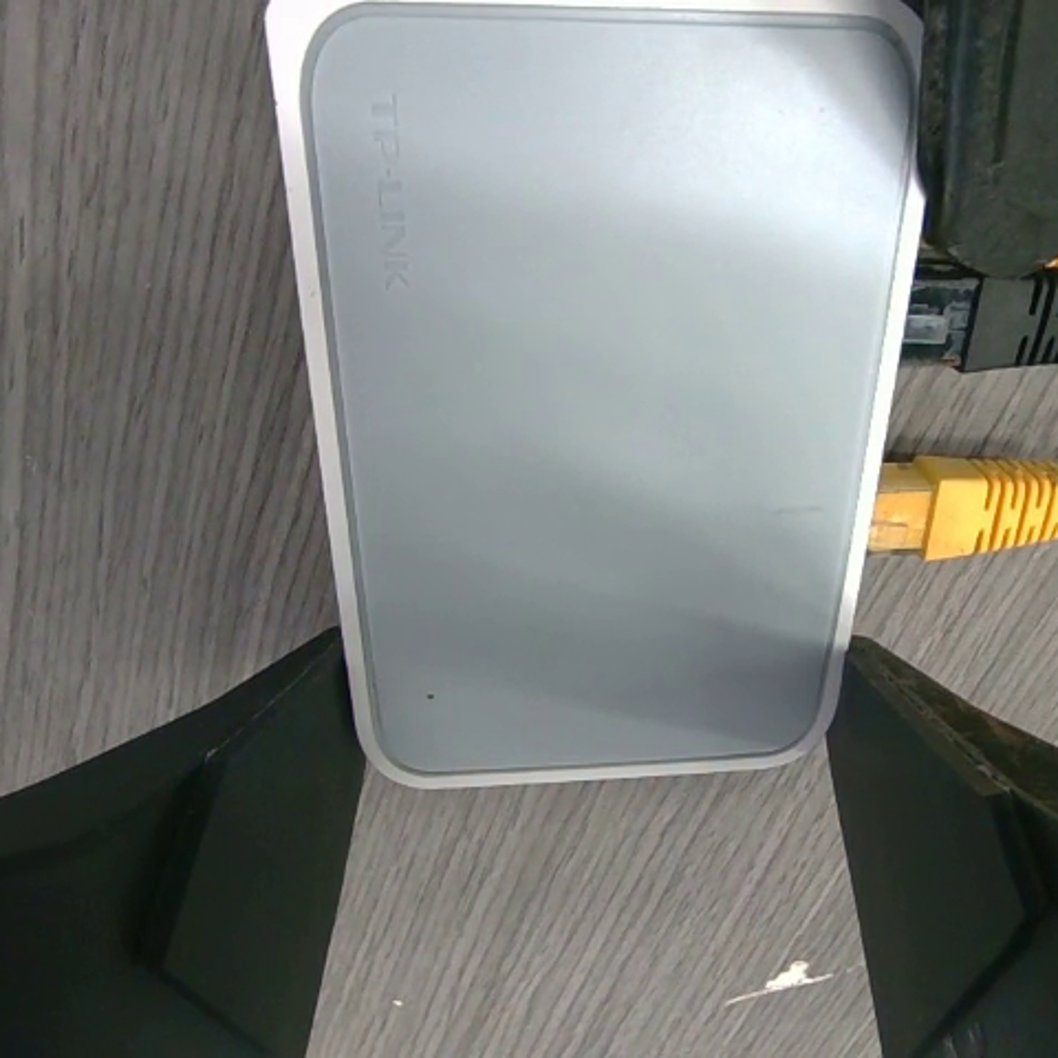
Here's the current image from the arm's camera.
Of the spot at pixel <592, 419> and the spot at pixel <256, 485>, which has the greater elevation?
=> It's the spot at pixel <592, 419>.
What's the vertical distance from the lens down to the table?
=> It's 127 mm up.
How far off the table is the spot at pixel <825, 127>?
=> It's 22 mm up.
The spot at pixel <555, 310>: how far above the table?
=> Its height is 22 mm.
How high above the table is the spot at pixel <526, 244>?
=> It's 22 mm up.
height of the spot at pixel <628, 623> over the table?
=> It's 22 mm up.
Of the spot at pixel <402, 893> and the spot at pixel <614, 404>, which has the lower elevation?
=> The spot at pixel <402, 893> is lower.
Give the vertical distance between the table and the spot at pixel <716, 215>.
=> It's 22 mm up.
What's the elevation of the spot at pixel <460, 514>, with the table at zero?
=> It's 22 mm up.
